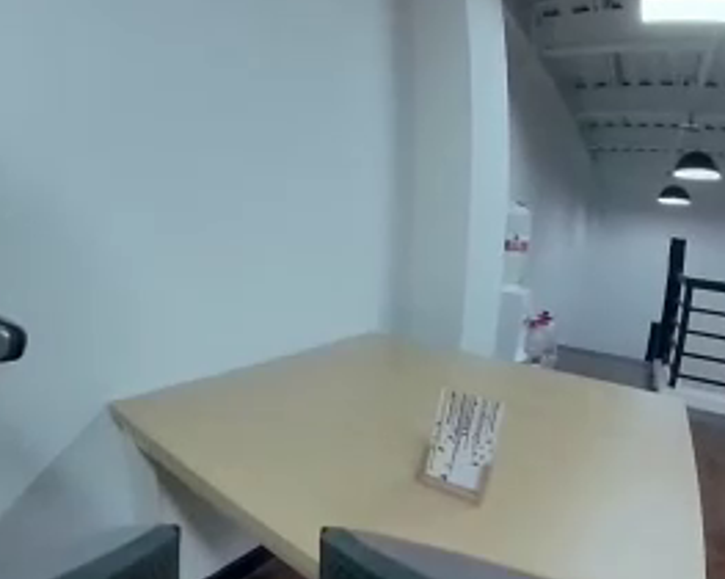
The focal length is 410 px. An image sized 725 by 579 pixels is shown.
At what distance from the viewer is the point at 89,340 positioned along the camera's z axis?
0.71m

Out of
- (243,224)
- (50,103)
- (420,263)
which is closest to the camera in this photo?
(50,103)

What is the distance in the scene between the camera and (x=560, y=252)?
15.398ft

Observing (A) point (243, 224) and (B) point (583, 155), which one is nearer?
(A) point (243, 224)

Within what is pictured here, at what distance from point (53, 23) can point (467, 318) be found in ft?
5.44

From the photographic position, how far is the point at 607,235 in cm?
508.9

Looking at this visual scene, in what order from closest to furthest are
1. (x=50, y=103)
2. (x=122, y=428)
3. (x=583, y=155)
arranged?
1. (x=50, y=103)
2. (x=122, y=428)
3. (x=583, y=155)

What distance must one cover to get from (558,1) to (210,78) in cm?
350.3

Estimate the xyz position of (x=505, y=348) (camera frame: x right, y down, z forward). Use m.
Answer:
(0.810, 0.320, 2.368)

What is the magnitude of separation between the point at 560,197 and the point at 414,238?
3407 mm

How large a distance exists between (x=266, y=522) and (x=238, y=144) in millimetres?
878

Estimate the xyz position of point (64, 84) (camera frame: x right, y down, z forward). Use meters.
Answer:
(-0.543, -0.418, 0.628)

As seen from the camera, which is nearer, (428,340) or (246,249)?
(246,249)

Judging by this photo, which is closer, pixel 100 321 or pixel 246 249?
pixel 100 321

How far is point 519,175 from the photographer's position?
11.313 feet

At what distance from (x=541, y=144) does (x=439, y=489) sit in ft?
13.01

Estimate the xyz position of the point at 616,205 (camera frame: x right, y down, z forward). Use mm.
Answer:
(3143, -1046, 5035)

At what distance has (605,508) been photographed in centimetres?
54.7

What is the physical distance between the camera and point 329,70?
129.0 cm

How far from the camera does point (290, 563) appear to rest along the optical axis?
445 mm

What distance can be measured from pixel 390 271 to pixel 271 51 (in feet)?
3.02

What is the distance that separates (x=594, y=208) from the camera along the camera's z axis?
5.17 m

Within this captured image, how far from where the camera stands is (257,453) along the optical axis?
64.1 centimetres
